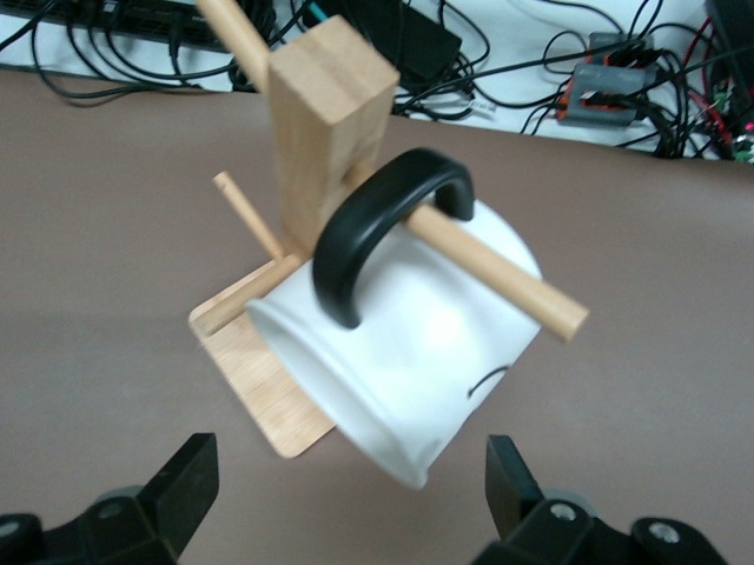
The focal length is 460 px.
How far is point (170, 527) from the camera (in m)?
0.119
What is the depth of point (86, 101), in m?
0.472
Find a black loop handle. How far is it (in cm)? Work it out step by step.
Location: (417, 173)
Edges: (317, 295), (457, 162)
Apparent span = sqrt((457 - 317)^2 + (295 - 162)^2) = 193 px
True span: about 5.6 cm
Depth = focal length * true span / apparent span = 460 * 5.6 / 193 = 13.3 cm
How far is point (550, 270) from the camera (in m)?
0.500
